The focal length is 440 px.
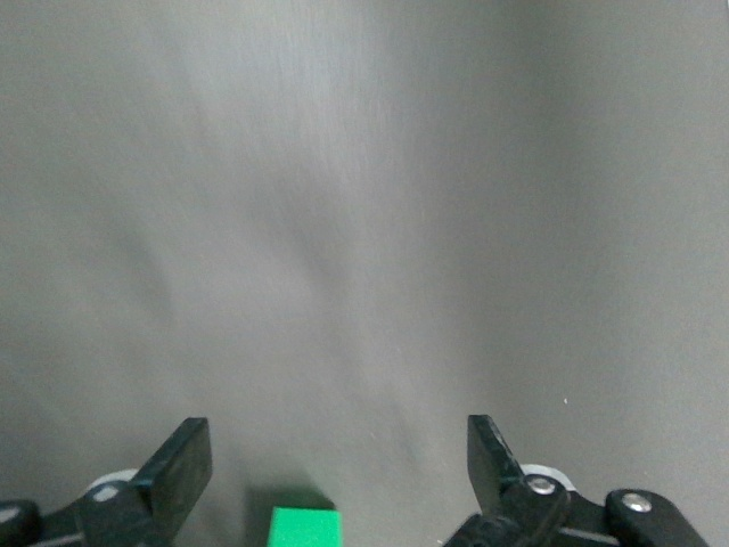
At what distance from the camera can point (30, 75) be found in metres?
0.198

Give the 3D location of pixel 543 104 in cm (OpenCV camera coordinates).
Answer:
(9.7, -9.6, 24.1)

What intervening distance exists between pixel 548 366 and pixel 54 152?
28.4 centimetres

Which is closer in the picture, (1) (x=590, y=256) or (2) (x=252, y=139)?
(2) (x=252, y=139)

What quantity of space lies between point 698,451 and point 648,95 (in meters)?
0.232

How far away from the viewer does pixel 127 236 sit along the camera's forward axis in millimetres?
214

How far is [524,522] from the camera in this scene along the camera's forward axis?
9.0cm

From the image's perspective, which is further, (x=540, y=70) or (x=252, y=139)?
(x=540, y=70)

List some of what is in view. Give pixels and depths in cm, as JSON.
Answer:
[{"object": "green cube", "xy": [304, 525], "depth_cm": 23.7}]

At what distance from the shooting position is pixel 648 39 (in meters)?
0.247

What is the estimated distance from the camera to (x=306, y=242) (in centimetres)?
22.9

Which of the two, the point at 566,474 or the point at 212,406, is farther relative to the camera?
the point at 566,474

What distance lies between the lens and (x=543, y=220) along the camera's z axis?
251 mm

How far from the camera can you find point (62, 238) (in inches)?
8.22

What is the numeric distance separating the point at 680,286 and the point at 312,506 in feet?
0.850

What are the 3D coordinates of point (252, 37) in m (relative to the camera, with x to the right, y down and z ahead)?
(-0.056, -0.116, 0.211)

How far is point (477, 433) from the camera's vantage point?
13.5 centimetres

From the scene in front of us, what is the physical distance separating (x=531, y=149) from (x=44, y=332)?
0.268 metres
